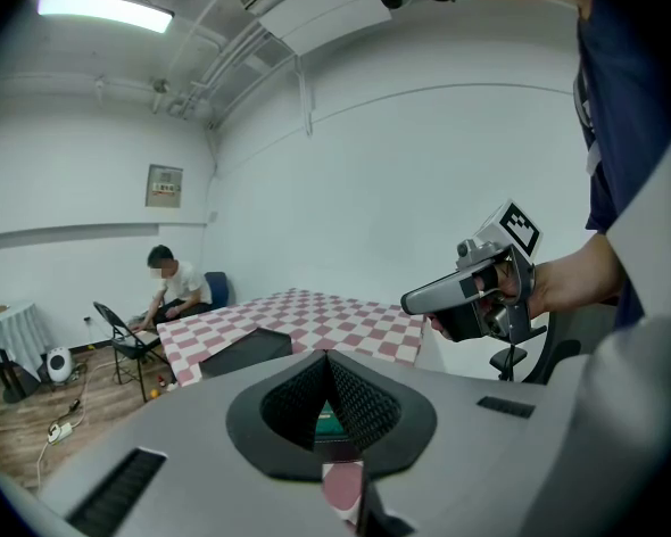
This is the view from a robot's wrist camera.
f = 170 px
Can you tell me which is farther away, the spot at [217, 206] or the spot at [323, 248]? the spot at [217, 206]
Can you tell me which is farther away, the spot at [463, 147] or the spot at [232, 151]? the spot at [232, 151]
What distance is the spot at [197, 163] from the camera at? Roughly is fine. about 6 feet
Tell me the distance between the camera and the spot at [233, 198]. Roughly is fine. about 6 feet
